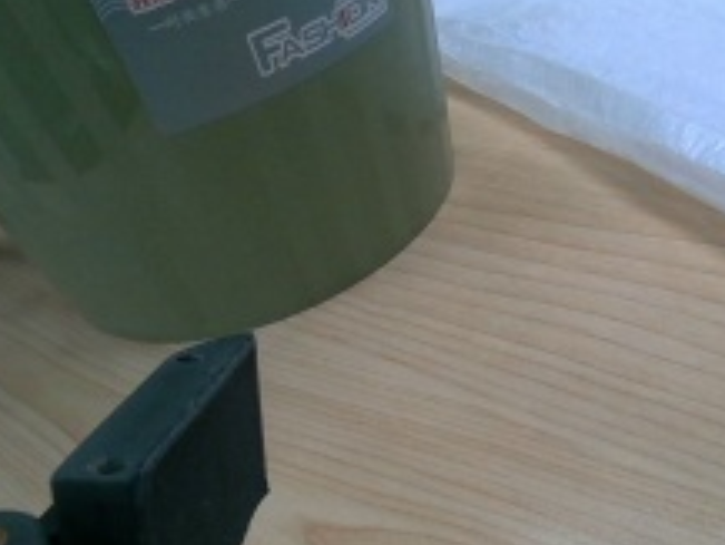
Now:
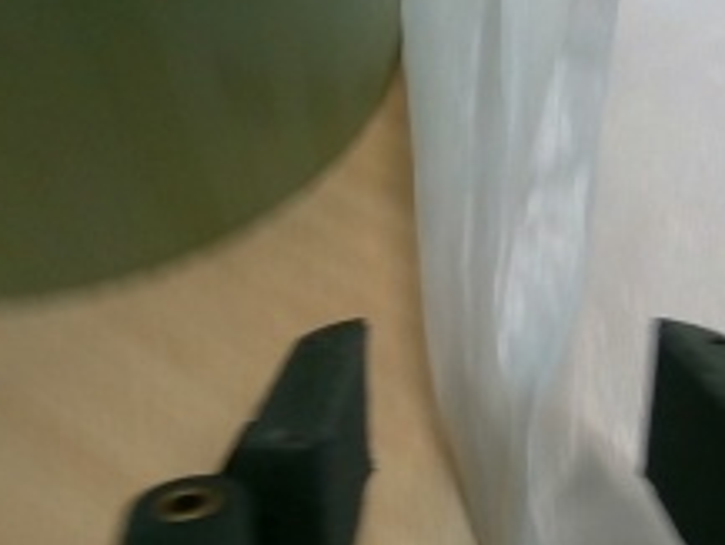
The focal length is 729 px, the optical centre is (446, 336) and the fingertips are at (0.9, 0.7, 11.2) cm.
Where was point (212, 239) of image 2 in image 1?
[356, 277]
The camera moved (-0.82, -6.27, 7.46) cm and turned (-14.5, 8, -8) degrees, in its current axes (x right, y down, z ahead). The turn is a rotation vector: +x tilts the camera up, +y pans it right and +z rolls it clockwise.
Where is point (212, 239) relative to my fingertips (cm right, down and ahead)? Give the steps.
In image 1: (356, 277)
Lens distortion: small
With the camera's turn undone = (356, 277) rotated by (14.5, -8, 8) degrees = (265, 58)
Parallax in y = 58 - 239 = -181 px
Pixels from centre = 58 - 336 = -278 px
Depth = (focal length * move down - pixels from centre * move ahead) / parallax = (729 * (-6.27) - (-278) * 7.46) / (-181) = (-4570.83 - (-2073.88)) / (-181) = -2496.95 / (-181) = 13.8 cm
Right of the camera = (x - centre x) * depth / focal length = (212 - 446) * 13.8 / 729 = -4.4 cm
Down from the camera = (y - centre y) * depth / focal length = (239 - 336) * 13.8 / 729 = -1.8 cm
Offset = (right, down, depth) - fingertips = (-4.4, -1.8, 13.8) - (0.9, 0.7, 11.2) = (-5.3, -2.5, 2.6) cm
Is that point where the fingertips would close? no
